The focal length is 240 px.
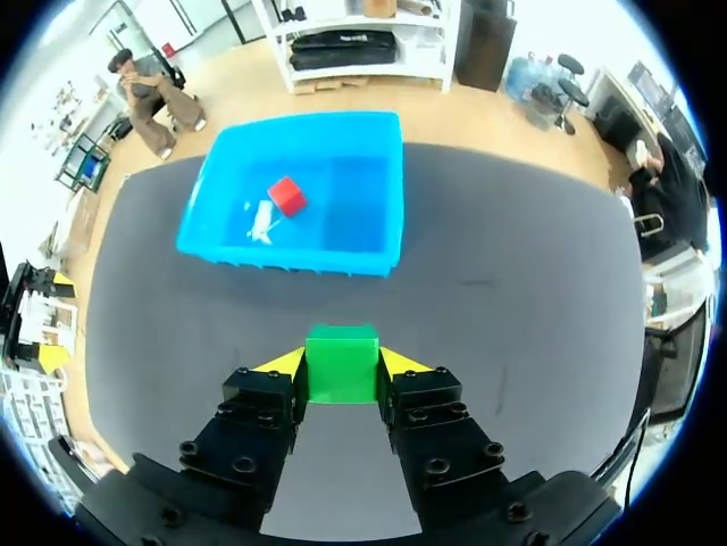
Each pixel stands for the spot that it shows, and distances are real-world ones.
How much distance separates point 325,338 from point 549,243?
298mm

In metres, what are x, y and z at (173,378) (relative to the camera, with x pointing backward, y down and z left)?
(-0.238, 0.156, 0.246)

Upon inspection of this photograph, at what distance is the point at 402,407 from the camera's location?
0.07 meters

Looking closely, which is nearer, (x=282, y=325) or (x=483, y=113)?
(x=282, y=325)

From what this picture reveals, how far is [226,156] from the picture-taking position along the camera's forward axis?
0.855 ft

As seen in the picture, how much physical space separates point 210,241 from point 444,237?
0.27 m

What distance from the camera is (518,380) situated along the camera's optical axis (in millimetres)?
195

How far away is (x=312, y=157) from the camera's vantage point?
0.946ft

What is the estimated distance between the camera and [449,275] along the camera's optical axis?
0.24 meters

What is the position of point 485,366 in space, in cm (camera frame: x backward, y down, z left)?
(-20.7, 10.6, -14.1)

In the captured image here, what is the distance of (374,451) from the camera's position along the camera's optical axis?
0.20m

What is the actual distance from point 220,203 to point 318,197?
12.7 centimetres

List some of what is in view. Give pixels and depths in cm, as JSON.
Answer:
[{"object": "green cube", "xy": [341, 364], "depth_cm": 10.3}]

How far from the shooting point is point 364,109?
1.25 meters

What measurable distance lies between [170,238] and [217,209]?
0.12m

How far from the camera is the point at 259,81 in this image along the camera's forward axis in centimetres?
153.0

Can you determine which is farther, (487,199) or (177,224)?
(177,224)

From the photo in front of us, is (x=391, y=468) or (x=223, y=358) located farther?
(x=223, y=358)
